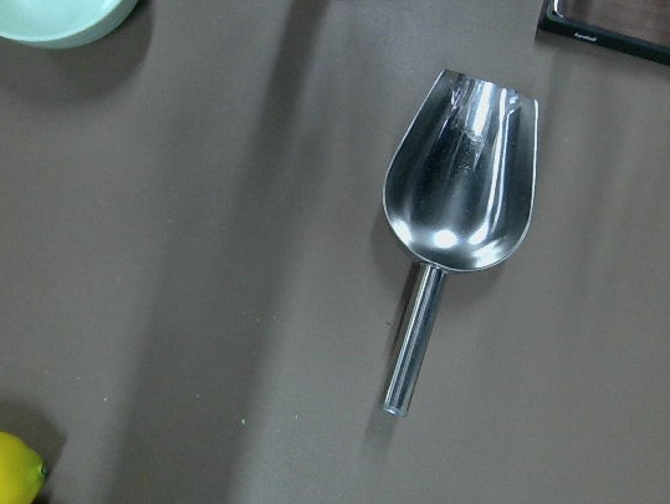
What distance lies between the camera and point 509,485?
1.302ft

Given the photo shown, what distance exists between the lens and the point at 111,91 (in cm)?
41.1

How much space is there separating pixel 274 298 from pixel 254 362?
4.7 cm

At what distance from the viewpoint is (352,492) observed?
1.301ft

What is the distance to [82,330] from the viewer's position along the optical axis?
0.40m

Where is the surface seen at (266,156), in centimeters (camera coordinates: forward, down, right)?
(40.8, -6.8, -4.9)

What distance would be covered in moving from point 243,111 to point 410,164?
0.13m

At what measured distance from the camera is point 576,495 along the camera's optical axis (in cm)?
39.7

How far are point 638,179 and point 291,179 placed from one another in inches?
9.70

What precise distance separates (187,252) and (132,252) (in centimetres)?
3.8

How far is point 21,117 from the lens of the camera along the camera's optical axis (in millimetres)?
409

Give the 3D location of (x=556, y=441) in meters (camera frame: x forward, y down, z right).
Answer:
(0.399, 0.131, 0.153)

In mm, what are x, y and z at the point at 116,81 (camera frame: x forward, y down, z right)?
(411, -122, -157)

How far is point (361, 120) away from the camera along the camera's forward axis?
410 millimetres

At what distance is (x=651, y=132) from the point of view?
0.41m

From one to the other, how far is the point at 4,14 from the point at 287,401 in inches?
12.85

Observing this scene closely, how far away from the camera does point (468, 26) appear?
414 millimetres

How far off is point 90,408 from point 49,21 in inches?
10.76
